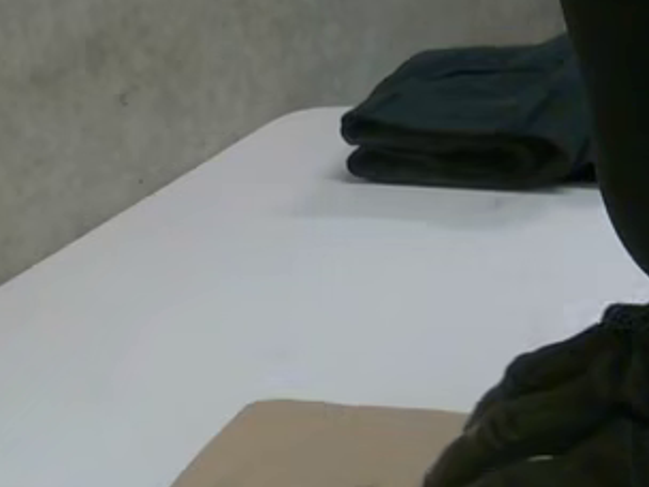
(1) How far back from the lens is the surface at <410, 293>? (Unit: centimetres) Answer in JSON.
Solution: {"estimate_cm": 54.8}
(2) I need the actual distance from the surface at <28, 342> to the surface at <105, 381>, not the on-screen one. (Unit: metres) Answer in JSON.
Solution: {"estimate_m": 0.113}
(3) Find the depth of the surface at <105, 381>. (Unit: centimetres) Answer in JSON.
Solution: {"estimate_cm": 54.2}
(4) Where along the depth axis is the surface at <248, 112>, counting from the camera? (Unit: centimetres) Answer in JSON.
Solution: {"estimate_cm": 98.6}
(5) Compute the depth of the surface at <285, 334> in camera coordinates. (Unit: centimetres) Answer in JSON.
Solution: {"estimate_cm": 54.0}
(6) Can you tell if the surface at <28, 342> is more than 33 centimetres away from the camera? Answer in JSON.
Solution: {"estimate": true}
